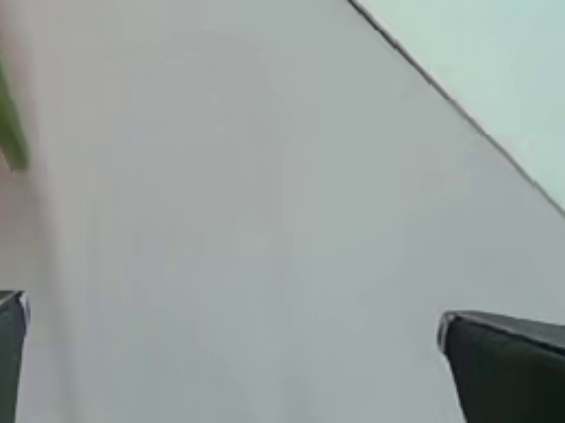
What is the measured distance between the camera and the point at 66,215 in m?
0.204

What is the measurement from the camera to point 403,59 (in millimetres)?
271

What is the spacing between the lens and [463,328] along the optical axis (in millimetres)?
100

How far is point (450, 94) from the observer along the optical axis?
26.8cm

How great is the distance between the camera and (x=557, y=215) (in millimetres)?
257

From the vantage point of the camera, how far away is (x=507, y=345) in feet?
0.288

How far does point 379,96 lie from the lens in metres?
0.261

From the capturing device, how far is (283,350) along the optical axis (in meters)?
0.205
